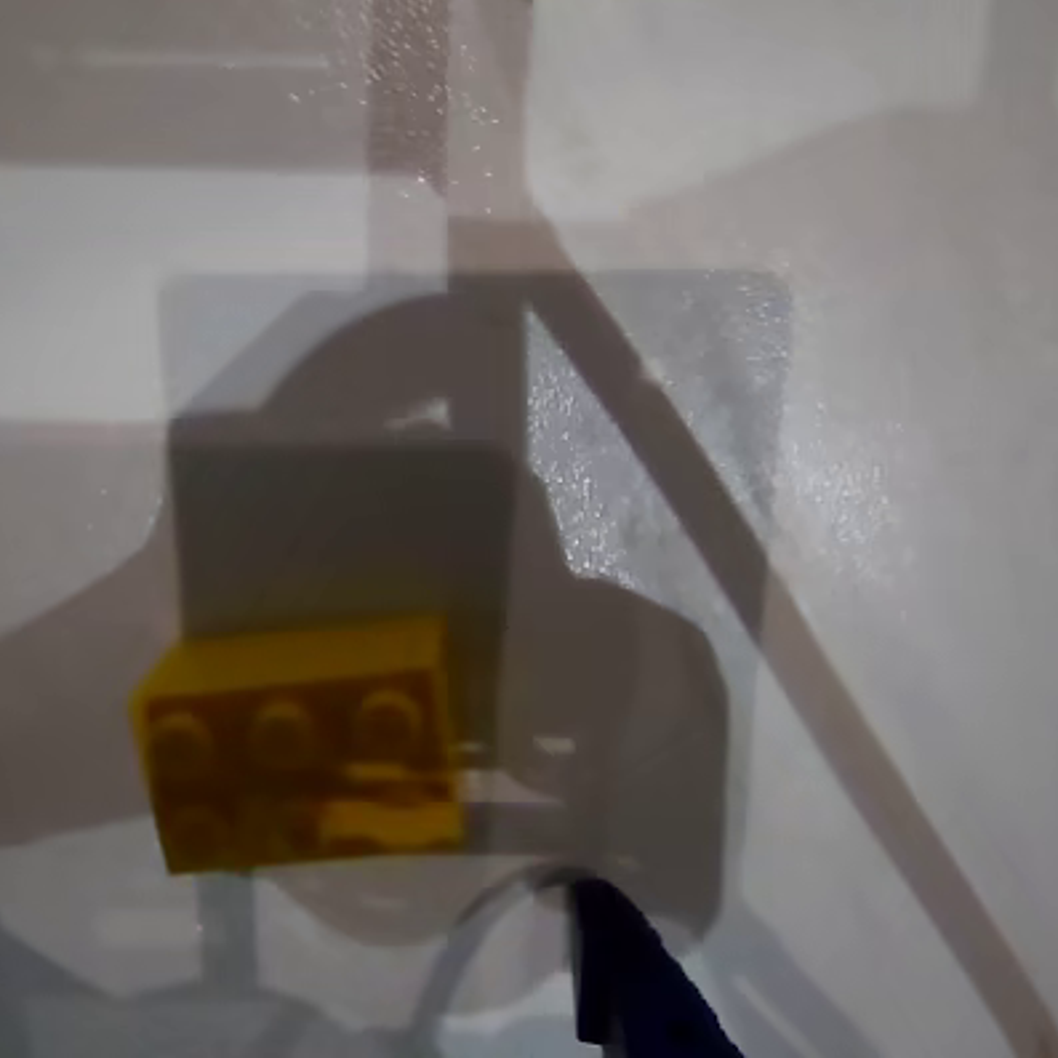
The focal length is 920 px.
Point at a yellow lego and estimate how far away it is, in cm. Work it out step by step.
Position in the image: (294, 744)
Edges: (143, 760), (451, 732)
Apparent size = sqrt((451 - 143)**2 + (760 - 732)**2) = 309 px
Physical size ~ 2.8 cm
Distance from the camera = focal length * physical size / apparent size = 920 * 2.8 / 309 = 8.3 cm
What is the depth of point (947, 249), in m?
0.081
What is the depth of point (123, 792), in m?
0.096
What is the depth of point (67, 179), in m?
0.079
